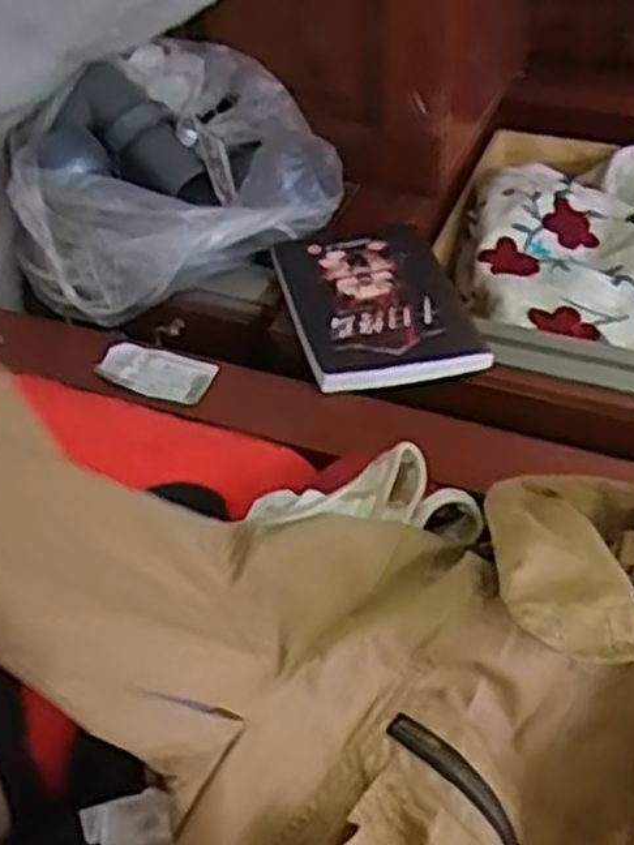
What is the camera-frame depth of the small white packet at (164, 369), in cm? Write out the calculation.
Edge pixels: (101, 359), (208, 390)
Physical size parallel to the image plane: about 9.0 cm
Apparent size = sqrt((208 - 101)^2 + (390 - 359)^2) = 111 px
Focal length: about 970 px
Depth = focal length * physical size / apparent size = 970 * 9.0 / 111 = 78.6 cm
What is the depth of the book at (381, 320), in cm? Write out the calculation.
Edge pixels: (271, 248), (492, 364)
Physical size parallel to the image plane: about 21.7 cm
Apparent size = sqrt((492 - 271)^2 + (364 - 248)^2) = 250 px
Depth = focal length * physical size / apparent size = 970 * 21.7 / 250 = 84.2 cm
